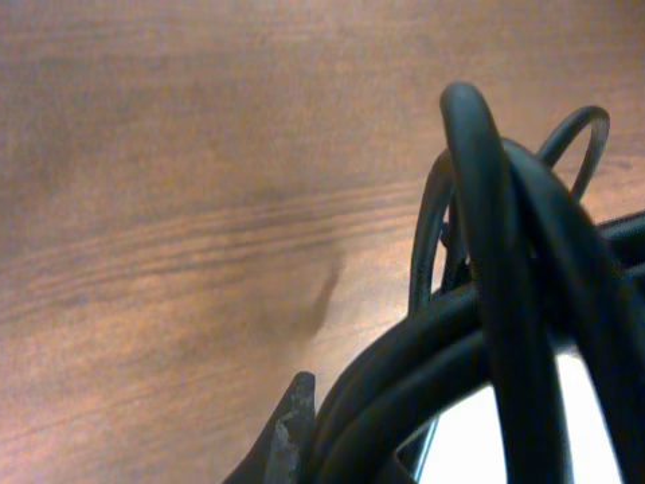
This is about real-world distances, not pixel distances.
Compute the norm of the vector from the spot at (638, 190) to the spot at (211, 447). -> 46.3 cm
I'm trying to figure out if the spot at (45, 350) or the spot at (246, 42) is closer to the camera. Which? -> the spot at (45, 350)
Report the depth value at the spot at (266, 409). -> 28.6 cm
